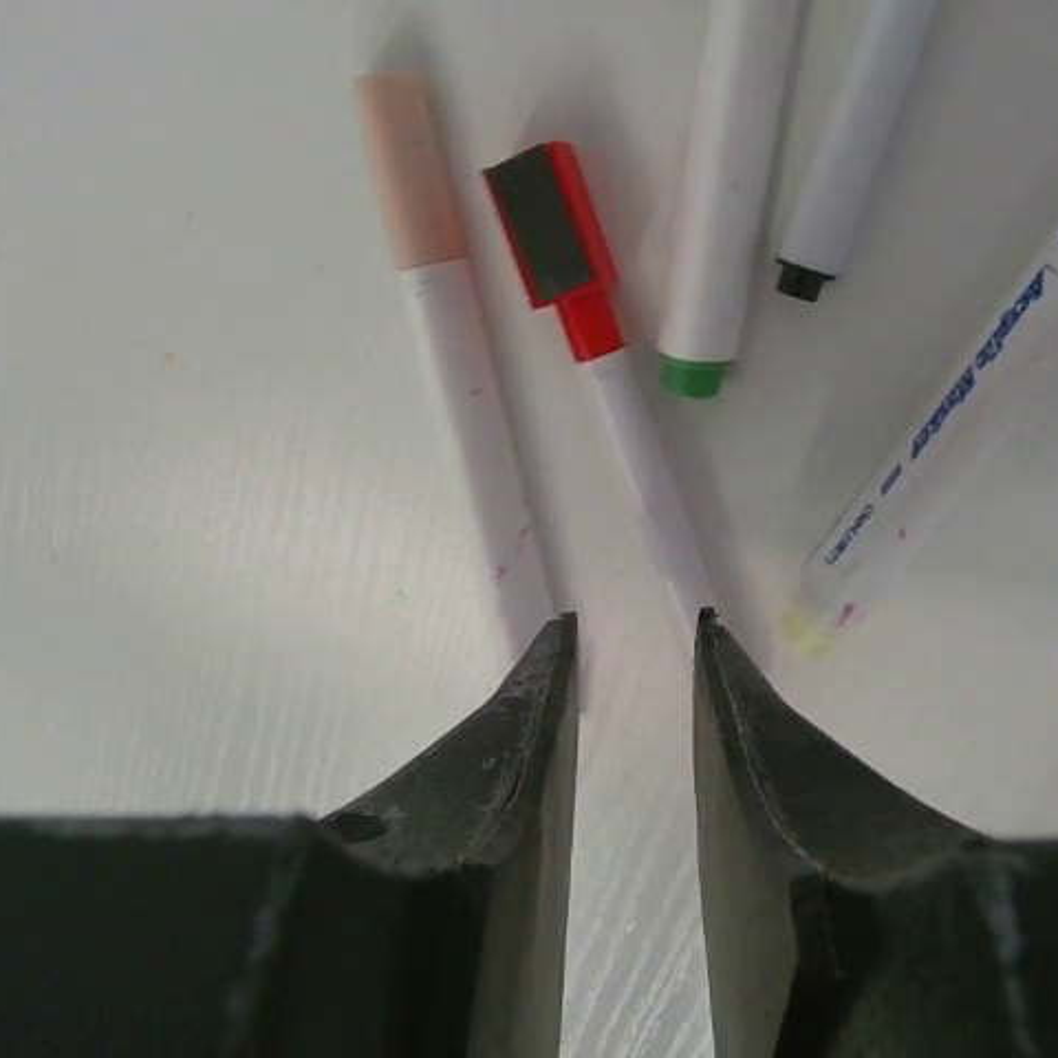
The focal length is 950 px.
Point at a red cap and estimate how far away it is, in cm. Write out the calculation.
Pixel: (541, 192)
Edge pixels: (525, 152), (598, 356)
Apparent size = √((598 − 525)² + (356 − 152)²) = 217 px
Real size ≈ 3.4 cm
Distance from the camera = focal length × real size ÷ apparent size = 950 × 3.4 ÷ 217 = 14.9 cm
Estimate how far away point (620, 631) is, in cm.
18.2
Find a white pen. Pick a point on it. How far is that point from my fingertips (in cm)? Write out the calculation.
Where the fingertips would meet: pixel (639, 637), depth ≈ 14.9 cm
White pen: pixel (748, 49), depth ≈ 14.2 cm
Ahead = object depth − fingertip depth = 14.2 − 14.9 = -0.7 cm
Right of the fingertips ≈ 1.6 cm
Down from the fingertips ≈ -8.9 cm
Total distance = √(ahead² + right² + down²) = √((-0.7)² + 1.6² + (-8.9)²) = 9.1 cm
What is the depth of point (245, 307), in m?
0.179
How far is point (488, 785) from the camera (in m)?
0.083
